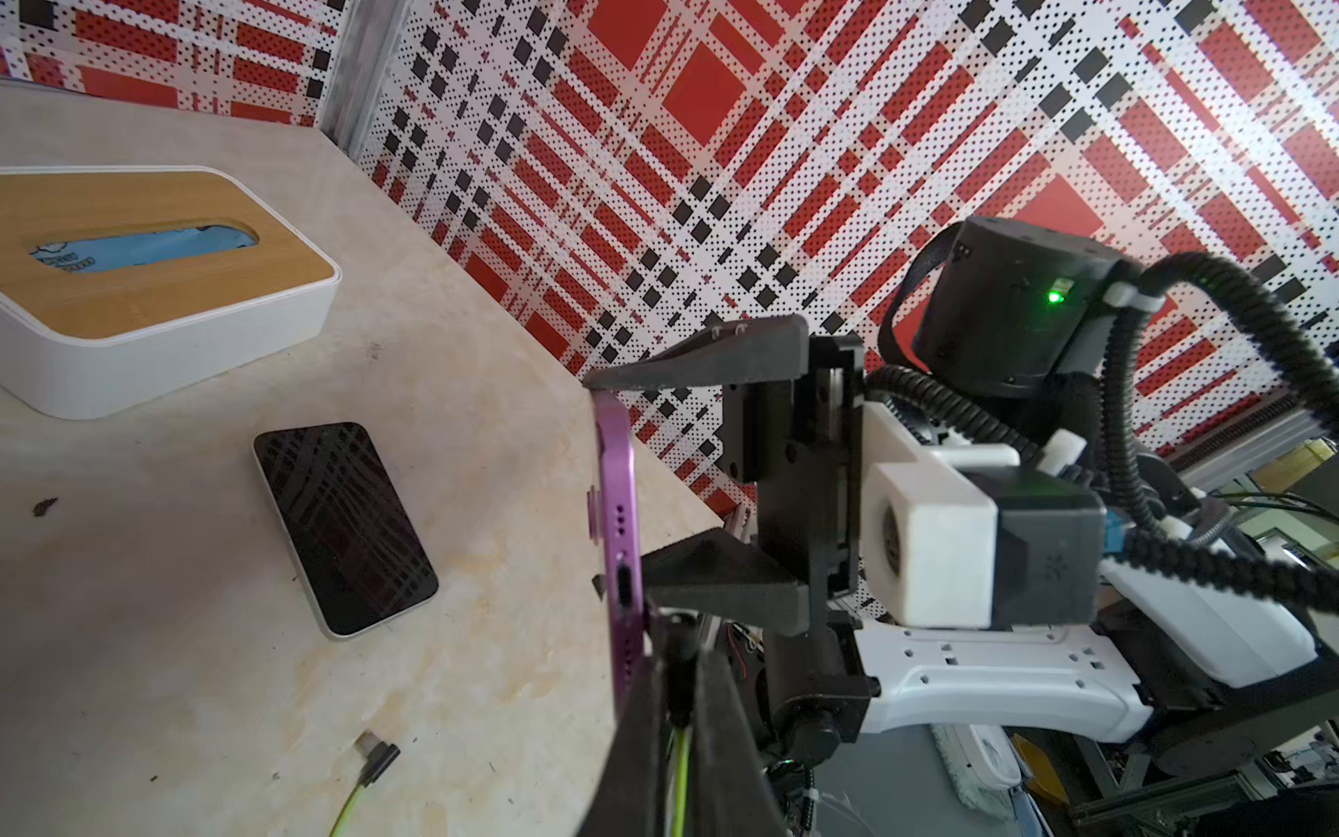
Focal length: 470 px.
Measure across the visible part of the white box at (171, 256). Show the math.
True span ≈ 16.2 cm
Edge pixels: (171, 165), (171, 390)
Span in pixels = 390 - 165 = 225 px
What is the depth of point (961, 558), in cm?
10.7
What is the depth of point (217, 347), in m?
0.316
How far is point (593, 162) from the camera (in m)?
0.585
